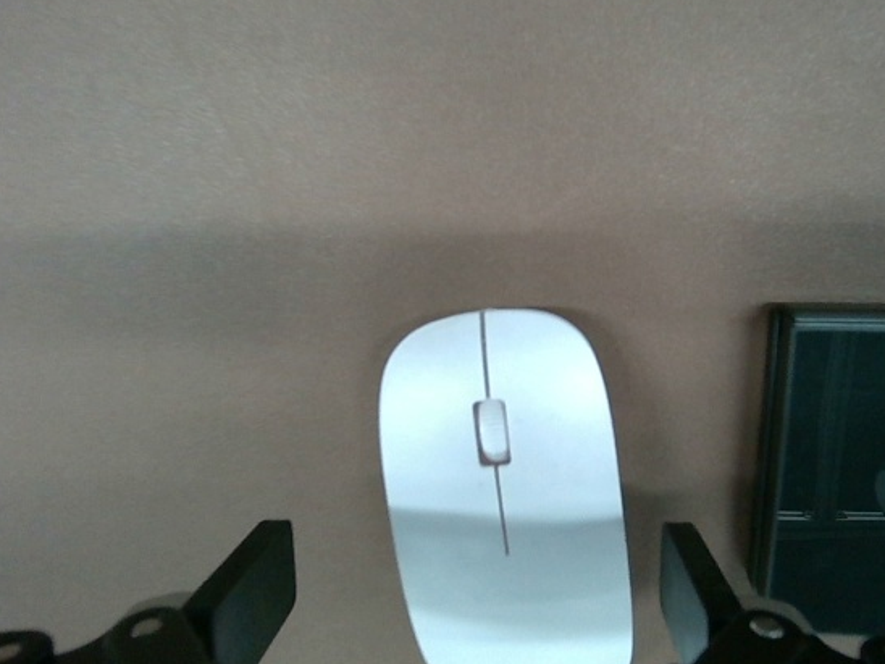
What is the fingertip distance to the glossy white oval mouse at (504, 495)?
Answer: 0.031 metres
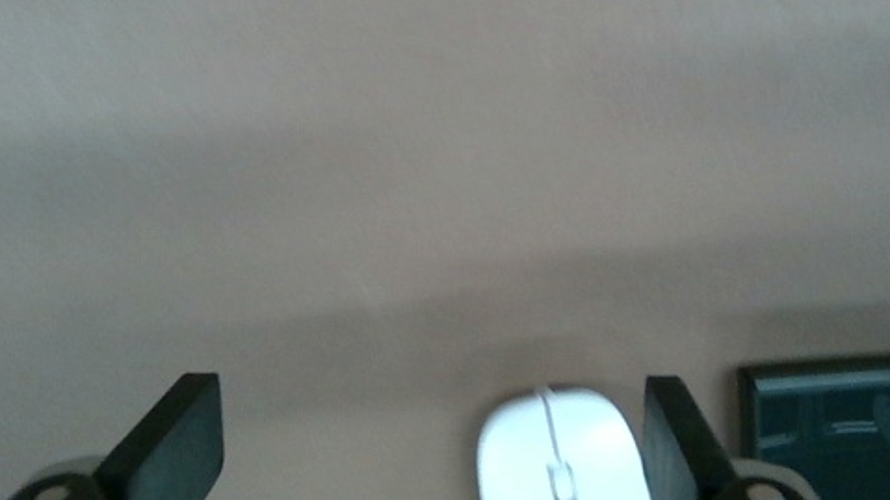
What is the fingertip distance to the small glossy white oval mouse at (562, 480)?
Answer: 0.099 metres
